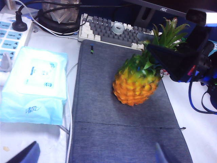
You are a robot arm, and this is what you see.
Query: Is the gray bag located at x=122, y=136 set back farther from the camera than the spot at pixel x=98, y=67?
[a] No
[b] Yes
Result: [a]
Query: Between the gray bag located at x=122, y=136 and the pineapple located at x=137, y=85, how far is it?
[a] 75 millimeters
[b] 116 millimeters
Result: [b]
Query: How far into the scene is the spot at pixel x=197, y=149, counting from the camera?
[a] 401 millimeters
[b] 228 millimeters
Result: [a]
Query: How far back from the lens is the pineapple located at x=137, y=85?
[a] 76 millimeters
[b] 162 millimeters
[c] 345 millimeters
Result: [c]
